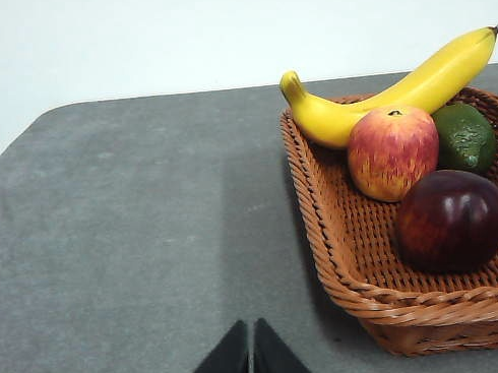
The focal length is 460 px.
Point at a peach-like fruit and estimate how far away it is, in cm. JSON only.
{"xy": [393, 150], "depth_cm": 34.1}
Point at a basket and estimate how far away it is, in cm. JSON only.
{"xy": [447, 303], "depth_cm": 20.7}
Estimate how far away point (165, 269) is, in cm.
34.1
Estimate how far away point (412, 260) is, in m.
0.302
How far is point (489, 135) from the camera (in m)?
0.365
